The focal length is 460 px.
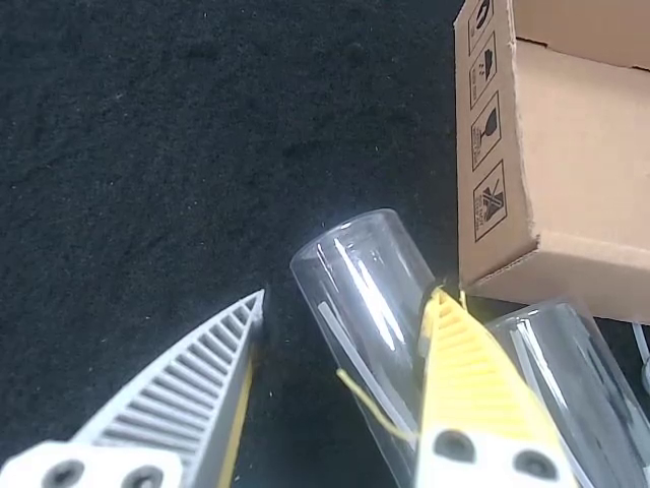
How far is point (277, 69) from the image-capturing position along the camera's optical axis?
0.226 metres

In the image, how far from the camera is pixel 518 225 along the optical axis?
0.148 meters

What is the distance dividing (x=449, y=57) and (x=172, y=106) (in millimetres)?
144

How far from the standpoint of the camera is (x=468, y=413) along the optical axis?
0.086 meters

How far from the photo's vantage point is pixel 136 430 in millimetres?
79

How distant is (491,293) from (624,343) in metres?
0.065

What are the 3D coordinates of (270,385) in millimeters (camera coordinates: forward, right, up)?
(166, -15, -54)

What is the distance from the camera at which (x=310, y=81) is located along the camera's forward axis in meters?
0.226

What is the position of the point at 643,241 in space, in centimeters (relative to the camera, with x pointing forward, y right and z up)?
(21.5, 15.3, -0.2)

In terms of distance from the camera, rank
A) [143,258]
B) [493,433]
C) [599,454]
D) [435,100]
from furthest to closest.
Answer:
[435,100], [143,258], [599,454], [493,433]

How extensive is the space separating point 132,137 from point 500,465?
184 millimetres

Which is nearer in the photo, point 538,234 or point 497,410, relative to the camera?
point 497,410

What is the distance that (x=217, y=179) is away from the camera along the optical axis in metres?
0.198

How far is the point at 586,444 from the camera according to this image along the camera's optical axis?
13.4 centimetres

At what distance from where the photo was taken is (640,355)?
0.626ft

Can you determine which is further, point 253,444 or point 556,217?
point 556,217

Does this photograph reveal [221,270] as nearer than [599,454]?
No

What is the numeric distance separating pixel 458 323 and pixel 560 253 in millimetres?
50

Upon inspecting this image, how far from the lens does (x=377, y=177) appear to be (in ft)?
0.687

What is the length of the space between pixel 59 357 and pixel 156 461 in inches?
4.37

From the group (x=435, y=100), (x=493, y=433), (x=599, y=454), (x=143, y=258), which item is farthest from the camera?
(x=435, y=100)

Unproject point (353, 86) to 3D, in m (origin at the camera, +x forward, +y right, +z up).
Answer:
(0.230, 0.020, 0.074)

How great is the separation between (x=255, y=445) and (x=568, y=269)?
0.391 ft
